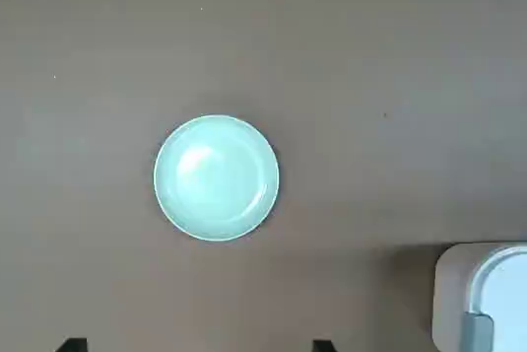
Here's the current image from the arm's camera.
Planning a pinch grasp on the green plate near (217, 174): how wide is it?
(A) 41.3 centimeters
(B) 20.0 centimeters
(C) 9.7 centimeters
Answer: B
